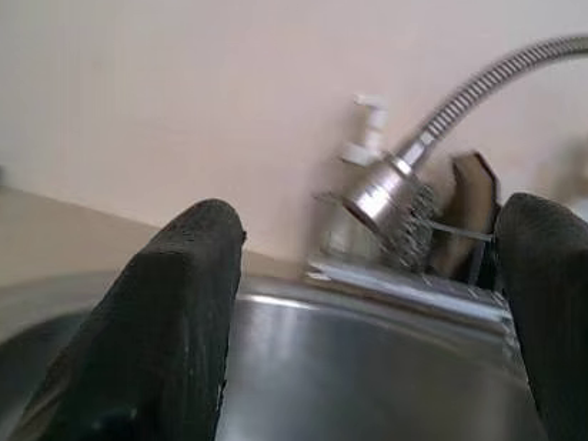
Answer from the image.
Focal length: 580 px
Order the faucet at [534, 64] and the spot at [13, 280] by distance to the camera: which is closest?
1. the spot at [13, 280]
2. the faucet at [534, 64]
2

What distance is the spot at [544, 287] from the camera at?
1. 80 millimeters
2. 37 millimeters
1

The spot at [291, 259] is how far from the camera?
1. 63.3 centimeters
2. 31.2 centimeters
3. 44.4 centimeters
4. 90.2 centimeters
1

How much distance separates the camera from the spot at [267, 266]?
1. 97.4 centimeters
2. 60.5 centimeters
2

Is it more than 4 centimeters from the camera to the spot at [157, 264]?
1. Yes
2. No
1

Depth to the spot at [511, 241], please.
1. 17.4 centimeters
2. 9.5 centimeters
2

